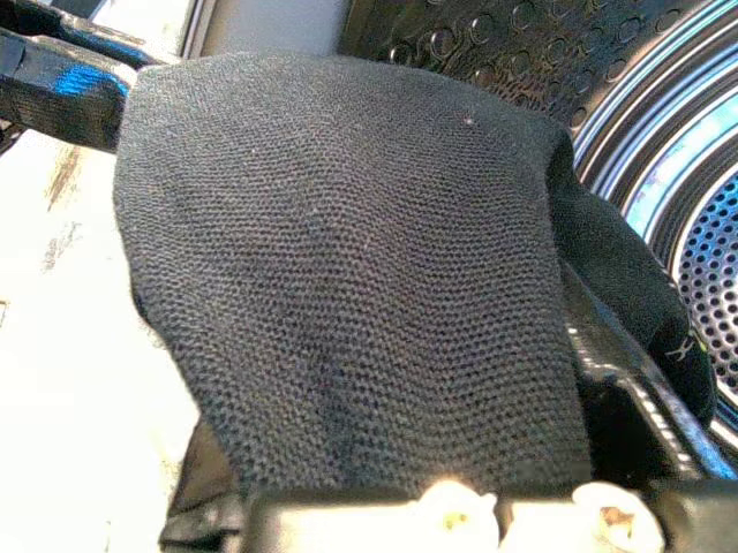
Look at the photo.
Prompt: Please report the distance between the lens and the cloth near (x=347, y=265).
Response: 5.7 centimetres

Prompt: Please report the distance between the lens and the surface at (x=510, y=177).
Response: 6.8 centimetres

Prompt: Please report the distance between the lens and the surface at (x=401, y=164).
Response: 6.6 centimetres

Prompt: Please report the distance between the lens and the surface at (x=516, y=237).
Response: 6.3 centimetres

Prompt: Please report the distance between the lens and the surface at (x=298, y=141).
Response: 6.6 centimetres

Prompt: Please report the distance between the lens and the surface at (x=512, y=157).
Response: 7.2 centimetres

